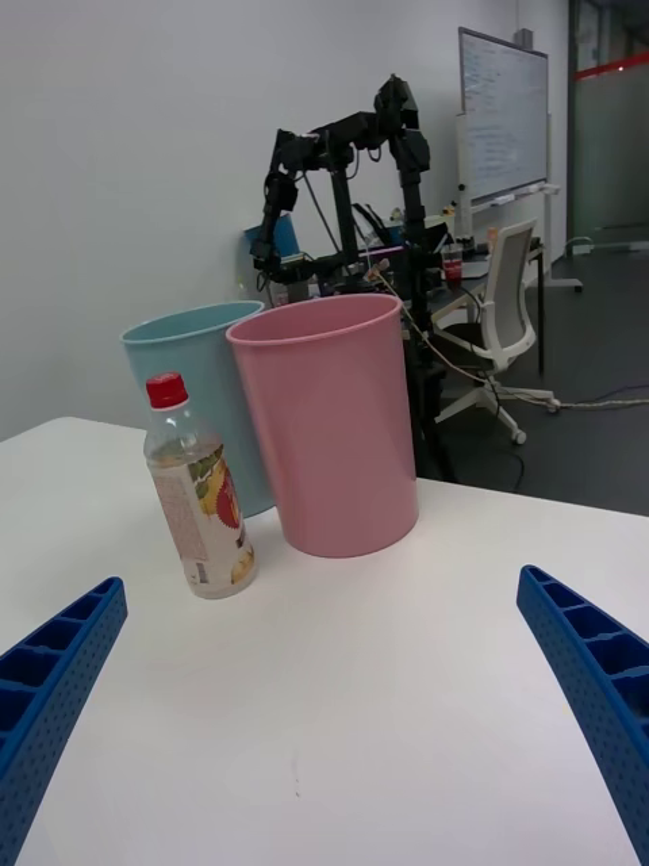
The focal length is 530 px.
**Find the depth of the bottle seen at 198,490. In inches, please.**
17.7 in

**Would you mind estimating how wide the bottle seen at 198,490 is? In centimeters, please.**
6.4 cm

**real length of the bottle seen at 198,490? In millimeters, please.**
211 mm

